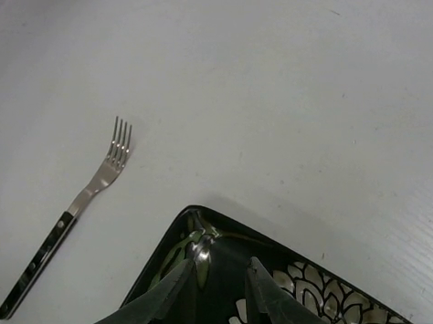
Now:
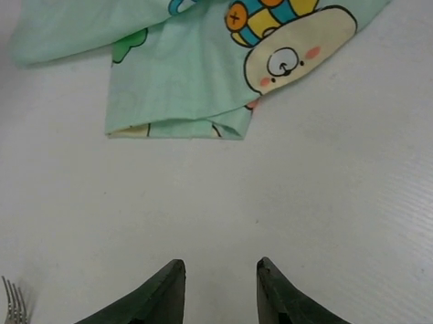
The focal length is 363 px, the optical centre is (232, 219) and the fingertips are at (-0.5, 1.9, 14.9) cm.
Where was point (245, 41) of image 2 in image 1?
out of view
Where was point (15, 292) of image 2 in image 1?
[124, 130]
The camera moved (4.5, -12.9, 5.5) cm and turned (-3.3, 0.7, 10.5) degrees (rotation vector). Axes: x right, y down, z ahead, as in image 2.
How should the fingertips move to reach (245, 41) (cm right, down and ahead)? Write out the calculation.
Match in image 1: out of view, so can't triangulate
Estimated depth ≈ 21.4 cm
Right of the camera = (x − centre x) × depth ÷ focal length = (245 − 232) × 21.4 ÷ 363 = 0.8 cm
Down from the camera = (y − centre y) × depth ÷ focal length = (41 − 219) × 21.4 ÷ 363 = -10.5 cm
Offset = (right, down, depth) − fingertips = (0.8, -10.5, 21.4) − (-0.5, 1.9, 14.9) = (1.3, -12.4, 6.5) cm
Would the fingertips close on that exact spot? no
